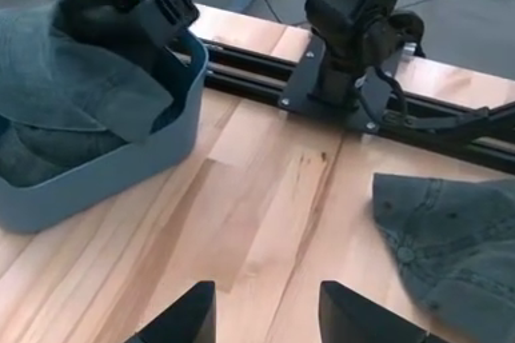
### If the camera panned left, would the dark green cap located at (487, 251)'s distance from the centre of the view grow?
yes

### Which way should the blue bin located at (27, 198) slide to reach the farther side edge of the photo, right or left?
right

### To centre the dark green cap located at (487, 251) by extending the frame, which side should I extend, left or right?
right

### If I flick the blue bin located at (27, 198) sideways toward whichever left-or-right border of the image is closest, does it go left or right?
left

